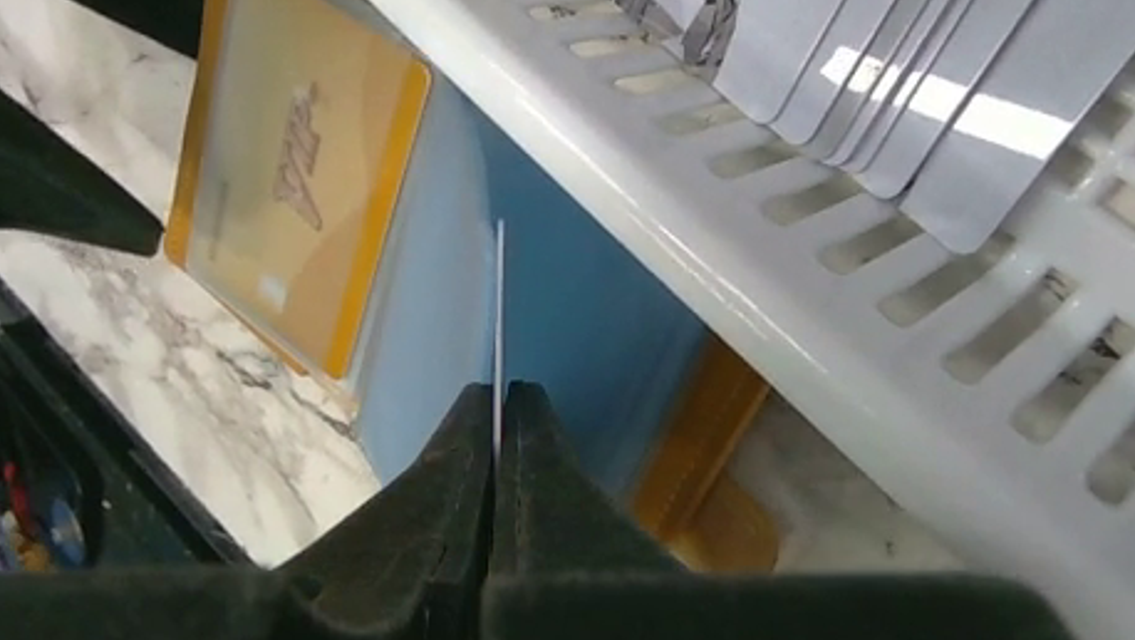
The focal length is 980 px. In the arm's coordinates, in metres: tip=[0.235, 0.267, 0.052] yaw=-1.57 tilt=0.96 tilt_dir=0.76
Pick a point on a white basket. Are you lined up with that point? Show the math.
White basket: at (1049, 390)
Spot straight below the gripper: (608, 370)
Offset right in the image ≈ 0.068 m
Offset up in the image ≈ 0.010 m, after correcting for the viewing angle (in raw pixels, the point is below the landing spot)
Image right, in the arm's axes = (cos(yaw), sin(yaw)) = (cos(-1.57), sin(-1.57)) = (0.001, -1.000)
Image up, in the arm's axes = (-sin(yaw), cos(yaw)) = (1.000, 0.001)
Move = offset right × image right + offset up × image up = 0.068 × (0.001, -1.000) + 0.010 × (1.000, 0.001) = (0.010, -0.068) m
Goal = tip + move = (0.235, 0.267) + (0.010, -0.068) = (0.245, 0.199) m
Length of the move = √(0.010² + (-0.068)²) = 0.069 m
Lined up (within 0.02 m)? 0.069 ≥ 0.02, so no
